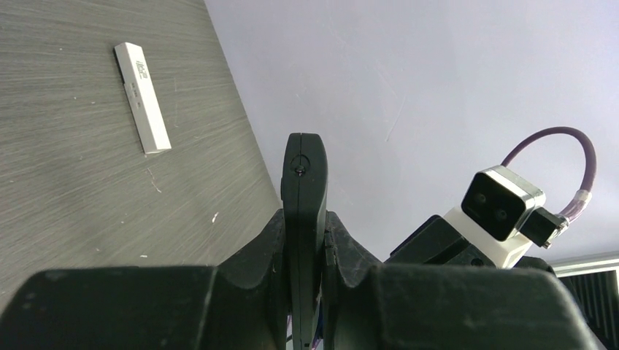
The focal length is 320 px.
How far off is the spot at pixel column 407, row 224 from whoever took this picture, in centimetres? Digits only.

82.3

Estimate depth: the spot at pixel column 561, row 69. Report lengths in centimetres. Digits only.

66.3

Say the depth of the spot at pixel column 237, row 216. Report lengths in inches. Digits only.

24.6

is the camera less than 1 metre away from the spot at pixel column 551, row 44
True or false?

true

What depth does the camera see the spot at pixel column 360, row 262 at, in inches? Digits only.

3.2

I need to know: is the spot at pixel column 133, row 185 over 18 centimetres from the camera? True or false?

true

